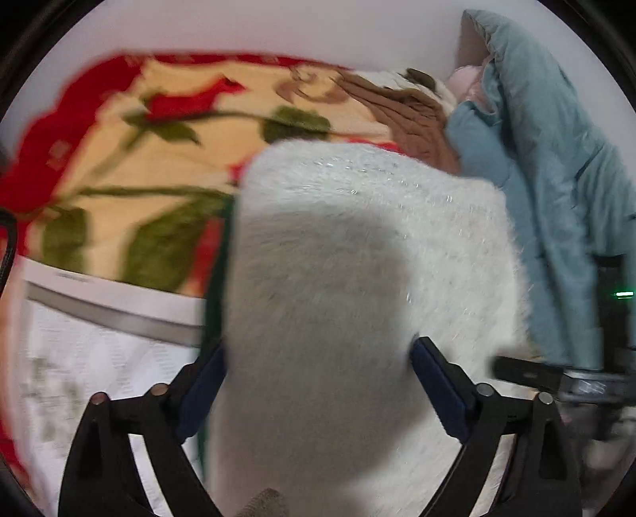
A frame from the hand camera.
how far between the surface at [149, 177] and the surface at [462, 409]
Answer in millimeters.

367

the surface at [462, 409] vs the surface at [367, 107], which is further away

surface at [367, 107]

The surface at [149, 177] is how far from the camera in millimeters?

247

How much distance lies between the surface at [132, 355] and the surface at [367, 107], point to point in millimeters?

534

